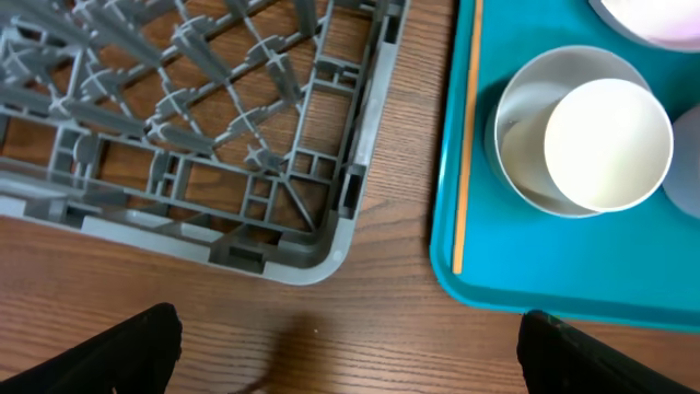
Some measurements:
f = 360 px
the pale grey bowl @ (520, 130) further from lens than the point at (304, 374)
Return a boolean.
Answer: false
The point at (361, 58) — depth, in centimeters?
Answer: 28.3 cm
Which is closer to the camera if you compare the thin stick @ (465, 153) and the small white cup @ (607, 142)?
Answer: the small white cup
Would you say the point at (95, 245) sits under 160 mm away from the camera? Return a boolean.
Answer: false
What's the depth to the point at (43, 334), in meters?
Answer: 0.278 m
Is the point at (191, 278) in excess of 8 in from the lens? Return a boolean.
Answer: true
